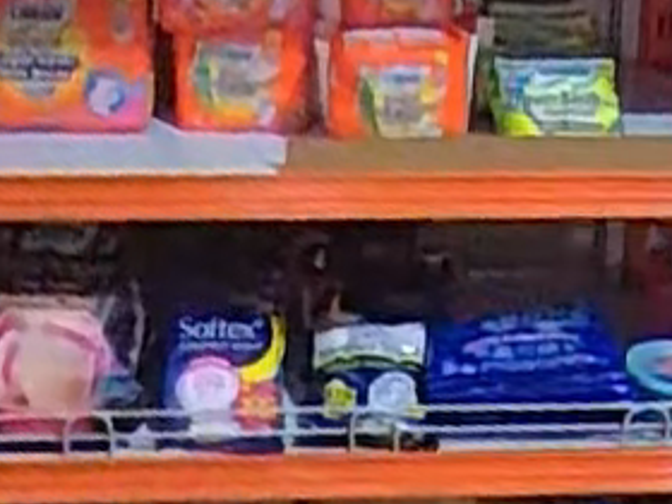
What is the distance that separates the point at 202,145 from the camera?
4.007 feet

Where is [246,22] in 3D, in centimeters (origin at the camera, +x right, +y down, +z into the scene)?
(-7.4, -18.7, 117.3)

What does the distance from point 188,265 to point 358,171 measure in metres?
0.219

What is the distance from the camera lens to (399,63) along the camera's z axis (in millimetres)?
1122

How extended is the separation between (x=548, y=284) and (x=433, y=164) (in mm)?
572

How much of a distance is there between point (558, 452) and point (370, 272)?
25.6cm

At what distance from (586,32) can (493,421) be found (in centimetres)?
36.8

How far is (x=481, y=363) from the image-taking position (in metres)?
1.287

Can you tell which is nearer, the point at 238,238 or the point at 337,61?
the point at 337,61

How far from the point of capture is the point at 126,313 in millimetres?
1208

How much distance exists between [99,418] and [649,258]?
2.156 feet

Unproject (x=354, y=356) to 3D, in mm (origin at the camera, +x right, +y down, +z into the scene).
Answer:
(16, 92, 1279)

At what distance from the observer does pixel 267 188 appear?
3.691 ft

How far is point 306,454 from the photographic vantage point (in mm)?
1256

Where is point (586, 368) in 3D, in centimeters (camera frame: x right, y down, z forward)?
(22.0, 10.2, 126.6)

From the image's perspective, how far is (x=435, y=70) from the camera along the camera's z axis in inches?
44.17

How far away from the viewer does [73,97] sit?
1.191 metres

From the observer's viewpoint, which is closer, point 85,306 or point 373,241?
point 85,306

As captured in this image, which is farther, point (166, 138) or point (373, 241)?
point (373, 241)

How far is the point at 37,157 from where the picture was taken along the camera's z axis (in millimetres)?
1173

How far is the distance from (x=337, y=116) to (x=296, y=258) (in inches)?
7.66
